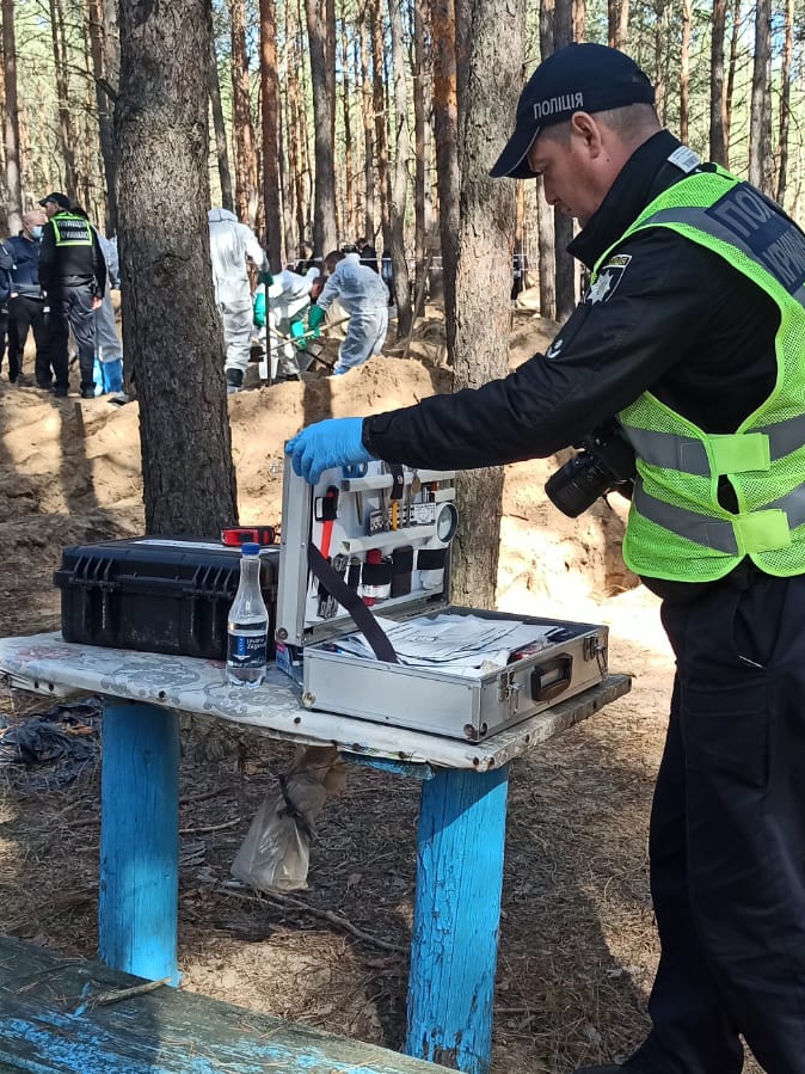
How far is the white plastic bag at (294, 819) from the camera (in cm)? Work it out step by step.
Opposite edges: (319, 747), (263, 891)
True size ≈ 35.3 cm
Apparent size = sqrt((319 - 263)^2 + (891 - 747)^2) = 155 px
Focal length ≈ 1270 px
Depth = focal length * true size / apparent size = 1270 * 35.3 / 155 = 289.2 cm
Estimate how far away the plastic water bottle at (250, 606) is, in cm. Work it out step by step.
Opposite edges: (252, 542), (246, 690)
True size ≈ 30.6 cm
Apparent size = sqrt((252 - 246)^2 + (690 - 542)^2) = 148 px
Depth = focal length * true size / apparent size = 1270 * 30.6 / 148 = 262.6 cm
